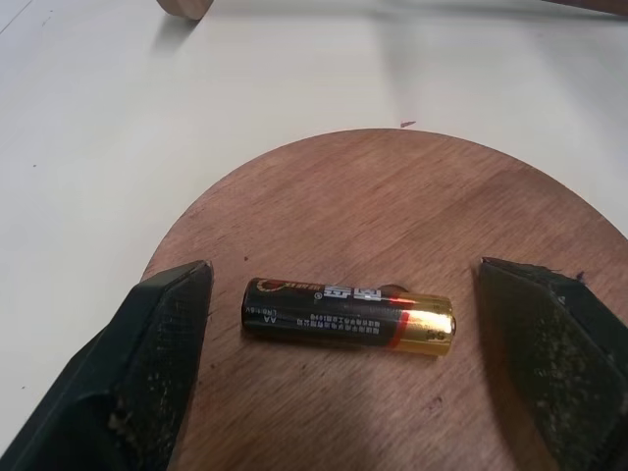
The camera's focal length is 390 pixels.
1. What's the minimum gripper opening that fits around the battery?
roughly 0.013 m
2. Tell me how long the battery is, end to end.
roughly 0.048 m
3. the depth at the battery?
roughly 0.087 m
